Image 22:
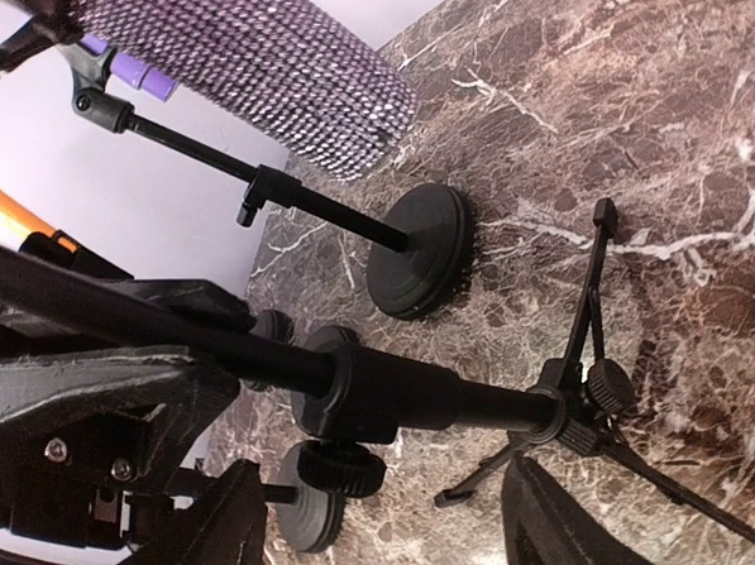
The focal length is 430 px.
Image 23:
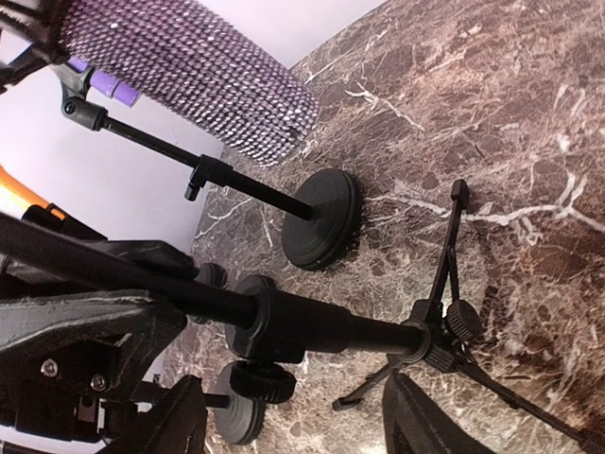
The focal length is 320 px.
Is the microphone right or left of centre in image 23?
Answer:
Left
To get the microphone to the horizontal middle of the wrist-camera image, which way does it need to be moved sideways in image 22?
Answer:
Right
